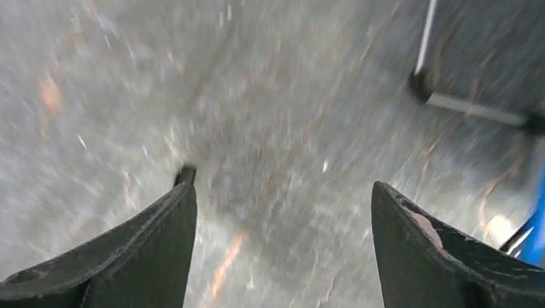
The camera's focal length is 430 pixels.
Operator: Work out which of the spot at <237, 24> and the spot at <488, 213> is closer to the camera.
(1) the spot at <237, 24> (2) the spot at <488, 213>
Robot: 1
Operator: Give me the depth of the spot at <388, 234>.
(1) 0.074 m (2) 0.045 m (3) 0.121 m
Robot: 3
Operator: Does the spot at <484, 160> lie farther from the camera than the spot at <505, 261>?
(1) Yes (2) No
Robot: 1
Operator: Depth of the spot at <224, 183> from the viewer?
(1) 0.318 m (2) 0.573 m
Robot: 1
Operator: Determine whether the spot at <264, 213> is positioned at a distance of less than 0.23 m from the camera.
(1) No (2) Yes
Robot: 1
Operator: Calculate the distance from the spot at <237, 24> to the spot at <264, 213>.
(1) 0.141 m (2) 0.092 m (3) 0.333 m (4) 0.217 m
Robot: 1
Operator: What's the straight distance from the spot at <388, 234> over to the spot at <488, 213>?
(1) 0.273 m (2) 0.136 m
Robot: 1
